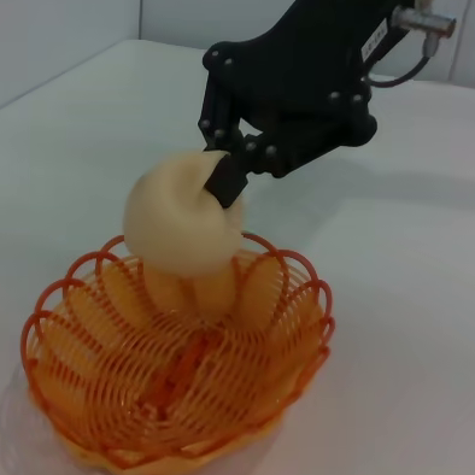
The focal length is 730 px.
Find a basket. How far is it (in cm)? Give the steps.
Position in the image: (158, 371)
Opposite edges: (22, 359), (328, 353)
Size in the image = √((328 - 22)² + (359 - 353)²) = 306 px
Actual size ≈ 13.7 cm
Depth = focal length × actual size / size in the image = 730 × 13.7 / 306 = 32.7 cm
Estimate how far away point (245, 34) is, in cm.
86.7
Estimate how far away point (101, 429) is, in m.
0.33
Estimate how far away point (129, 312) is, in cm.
38.6
